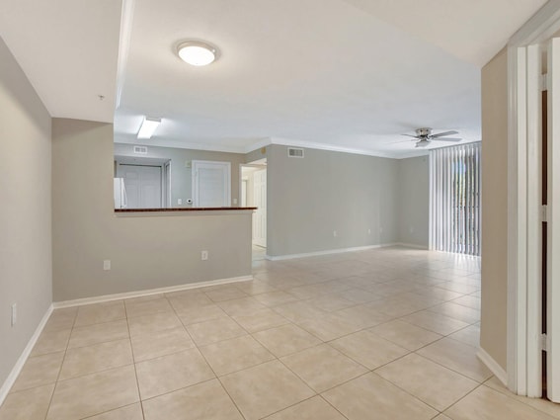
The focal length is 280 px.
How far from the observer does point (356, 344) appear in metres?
2.35

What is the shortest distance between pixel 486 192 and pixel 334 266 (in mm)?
3469

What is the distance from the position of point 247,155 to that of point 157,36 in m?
4.70

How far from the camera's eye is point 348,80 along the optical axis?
10.1ft

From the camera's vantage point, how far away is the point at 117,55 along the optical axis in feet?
6.36

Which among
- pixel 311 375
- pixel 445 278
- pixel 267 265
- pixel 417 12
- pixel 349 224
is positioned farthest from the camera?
pixel 349 224

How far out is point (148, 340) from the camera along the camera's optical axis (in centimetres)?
236

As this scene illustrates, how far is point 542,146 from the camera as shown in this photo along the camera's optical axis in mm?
1716

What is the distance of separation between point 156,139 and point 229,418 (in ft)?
18.2

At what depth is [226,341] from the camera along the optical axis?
7.76 feet

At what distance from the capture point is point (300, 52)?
2488mm

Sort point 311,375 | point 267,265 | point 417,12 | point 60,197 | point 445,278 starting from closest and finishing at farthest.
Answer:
point 417,12 < point 311,375 < point 60,197 < point 445,278 < point 267,265

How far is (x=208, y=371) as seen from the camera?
6.33 ft

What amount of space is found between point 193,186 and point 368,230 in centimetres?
455

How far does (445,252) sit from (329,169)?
11.2 feet

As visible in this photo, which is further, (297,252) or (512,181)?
(297,252)

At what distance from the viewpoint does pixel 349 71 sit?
2.87 metres

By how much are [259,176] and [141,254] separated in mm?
4663

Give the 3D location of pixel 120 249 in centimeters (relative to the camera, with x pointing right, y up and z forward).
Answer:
(-198, -49, 341)

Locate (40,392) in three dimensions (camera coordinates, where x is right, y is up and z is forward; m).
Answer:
(-1.47, -1.12, 1.67)

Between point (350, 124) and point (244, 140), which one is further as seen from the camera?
point (244, 140)

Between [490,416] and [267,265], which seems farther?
[267,265]

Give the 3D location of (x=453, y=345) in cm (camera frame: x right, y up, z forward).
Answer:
(141, -110, 237)
